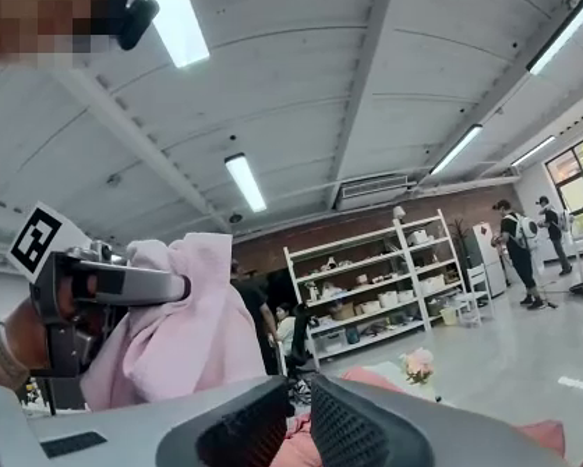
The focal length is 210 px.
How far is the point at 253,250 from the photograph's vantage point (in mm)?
4274

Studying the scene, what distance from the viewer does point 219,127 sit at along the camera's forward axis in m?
2.094

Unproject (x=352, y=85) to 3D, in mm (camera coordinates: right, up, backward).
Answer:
(596, 1536, -1960)

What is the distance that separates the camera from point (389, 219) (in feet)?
14.348

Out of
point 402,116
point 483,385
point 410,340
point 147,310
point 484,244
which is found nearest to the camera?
point 147,310

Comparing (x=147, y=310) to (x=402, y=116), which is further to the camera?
(x=402, y=116)

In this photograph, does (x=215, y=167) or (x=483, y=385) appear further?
(x=215, y=167)

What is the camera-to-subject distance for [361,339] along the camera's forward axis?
327.7 centimetres

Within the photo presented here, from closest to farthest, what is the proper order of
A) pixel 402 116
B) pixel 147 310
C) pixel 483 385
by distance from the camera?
pixel 147 310
pixel 483 385
pixel 402 116

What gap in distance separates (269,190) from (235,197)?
590mm

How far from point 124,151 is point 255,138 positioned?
142.1 centimetres

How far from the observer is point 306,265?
400.9 centimetres

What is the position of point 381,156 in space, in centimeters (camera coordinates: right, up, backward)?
(147.8, 131.9, -335.0)

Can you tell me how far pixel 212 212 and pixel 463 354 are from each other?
4223 mm

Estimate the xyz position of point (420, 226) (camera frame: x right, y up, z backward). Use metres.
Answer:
(2.604, 0.213, -3.905)

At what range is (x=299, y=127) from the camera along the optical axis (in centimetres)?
240.4

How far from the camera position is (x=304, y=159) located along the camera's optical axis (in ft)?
9.901

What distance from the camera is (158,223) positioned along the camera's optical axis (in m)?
3.400

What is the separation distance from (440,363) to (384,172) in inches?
127.56

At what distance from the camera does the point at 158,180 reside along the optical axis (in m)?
2.481

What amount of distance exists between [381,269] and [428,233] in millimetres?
1269

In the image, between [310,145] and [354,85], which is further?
[310,145]

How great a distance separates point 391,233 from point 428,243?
2.474 ft
